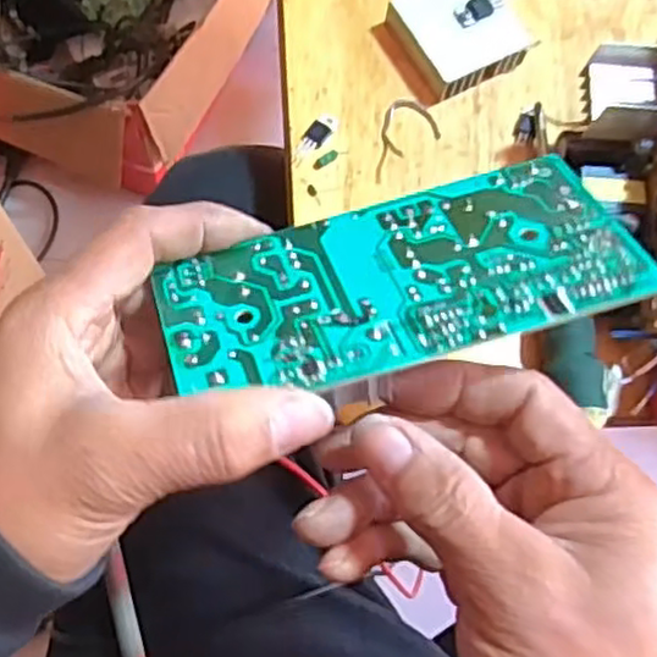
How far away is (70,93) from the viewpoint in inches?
31.41

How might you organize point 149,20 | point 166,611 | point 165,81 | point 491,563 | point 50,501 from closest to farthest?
point 50,501, point 491,563, point 166,611, point 165,81, point 149,20

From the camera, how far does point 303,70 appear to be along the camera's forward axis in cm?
40.9

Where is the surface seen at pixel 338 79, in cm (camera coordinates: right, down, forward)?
(0.4, -12.1, 40.8)

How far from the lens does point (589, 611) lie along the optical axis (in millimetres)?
228

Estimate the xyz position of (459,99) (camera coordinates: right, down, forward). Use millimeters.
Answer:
(62, -109, 407)

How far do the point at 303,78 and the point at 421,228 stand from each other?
0.163 meters

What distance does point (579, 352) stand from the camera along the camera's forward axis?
35.0 cm

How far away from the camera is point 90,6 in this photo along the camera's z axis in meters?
0.992

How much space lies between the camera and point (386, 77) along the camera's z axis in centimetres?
40.9

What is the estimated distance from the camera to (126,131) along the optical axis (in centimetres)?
82.8

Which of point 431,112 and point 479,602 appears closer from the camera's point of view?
point 479,602

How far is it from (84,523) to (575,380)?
21.5 centimetres

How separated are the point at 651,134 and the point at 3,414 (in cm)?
27.9

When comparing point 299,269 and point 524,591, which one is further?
point 299,269

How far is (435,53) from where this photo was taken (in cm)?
39.7

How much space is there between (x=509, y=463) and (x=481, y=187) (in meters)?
0.094

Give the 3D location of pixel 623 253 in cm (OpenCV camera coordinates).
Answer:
(8.9, -2.3, 26.2)

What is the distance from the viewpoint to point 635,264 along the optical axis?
0.847 feet

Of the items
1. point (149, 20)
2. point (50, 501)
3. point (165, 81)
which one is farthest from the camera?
point (149, 20)

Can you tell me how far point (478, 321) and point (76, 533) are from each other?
0.429 ft

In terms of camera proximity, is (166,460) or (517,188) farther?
(517,188)

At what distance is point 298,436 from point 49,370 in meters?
0.075
